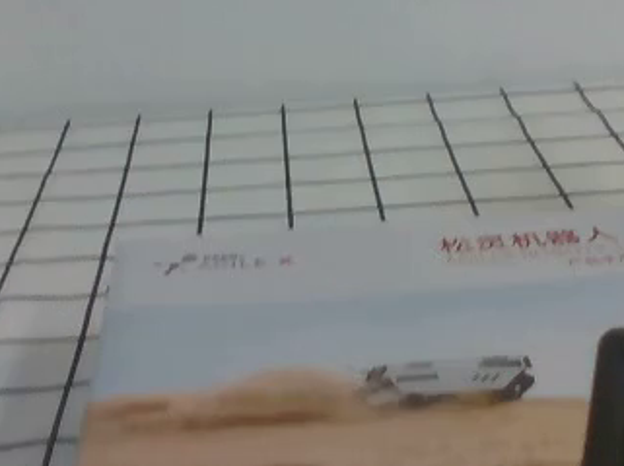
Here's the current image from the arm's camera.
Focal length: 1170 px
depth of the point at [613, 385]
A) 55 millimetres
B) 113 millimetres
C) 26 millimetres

B)

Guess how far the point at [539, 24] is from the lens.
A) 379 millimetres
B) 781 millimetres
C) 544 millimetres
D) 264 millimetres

B)

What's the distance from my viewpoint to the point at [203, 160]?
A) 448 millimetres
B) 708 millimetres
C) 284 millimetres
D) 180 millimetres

B)

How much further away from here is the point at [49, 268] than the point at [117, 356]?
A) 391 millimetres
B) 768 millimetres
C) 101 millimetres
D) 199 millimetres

D)

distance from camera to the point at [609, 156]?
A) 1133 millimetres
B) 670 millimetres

B)

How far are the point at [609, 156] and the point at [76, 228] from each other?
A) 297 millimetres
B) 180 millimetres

A)

